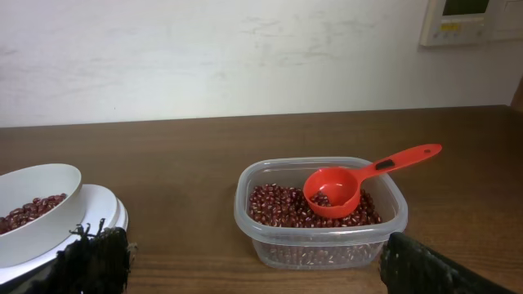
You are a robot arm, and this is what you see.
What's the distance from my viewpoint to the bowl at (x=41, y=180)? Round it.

It's about 32 cm away.

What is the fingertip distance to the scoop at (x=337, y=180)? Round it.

Distance is 23 cm.

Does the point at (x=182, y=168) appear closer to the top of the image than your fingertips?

Yes.

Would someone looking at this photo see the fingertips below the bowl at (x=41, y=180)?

Yes.

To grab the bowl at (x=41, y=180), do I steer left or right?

My answer: left.

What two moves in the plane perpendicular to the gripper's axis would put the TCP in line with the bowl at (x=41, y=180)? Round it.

To line the gripper up with the bowl at (x=41, y=180) in its own frame, it should move 26 cm to the left and 10 cm down.

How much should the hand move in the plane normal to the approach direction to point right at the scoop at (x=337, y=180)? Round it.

Move 9 cm to the right and 9 cm down.

